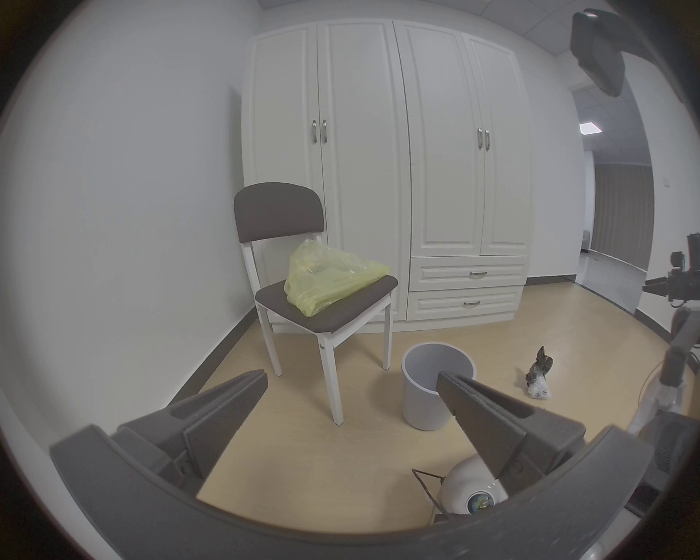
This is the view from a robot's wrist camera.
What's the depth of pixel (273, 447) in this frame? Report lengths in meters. 0.47 m.
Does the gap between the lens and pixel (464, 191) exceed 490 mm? Yes
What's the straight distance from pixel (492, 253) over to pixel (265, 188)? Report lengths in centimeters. Around 112 cm.
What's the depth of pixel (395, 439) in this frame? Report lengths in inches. Around 19 in.
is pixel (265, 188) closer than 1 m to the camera Yes
